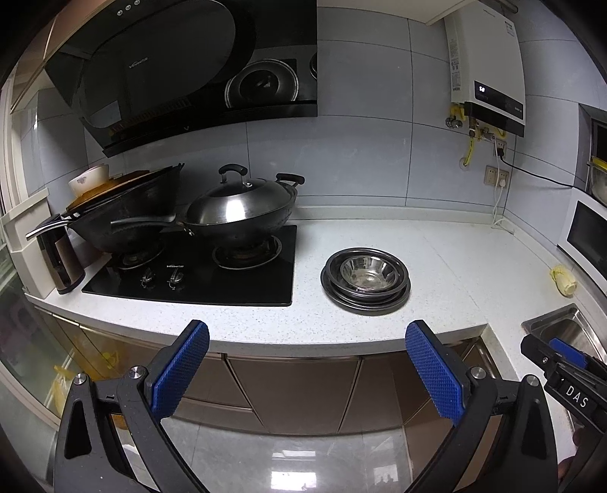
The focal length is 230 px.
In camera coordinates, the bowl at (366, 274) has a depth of 20.8 inches.
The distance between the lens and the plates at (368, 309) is 16.8 inches.
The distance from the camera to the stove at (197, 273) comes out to 22.3 inches.
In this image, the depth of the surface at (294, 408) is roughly 22.7 inches.
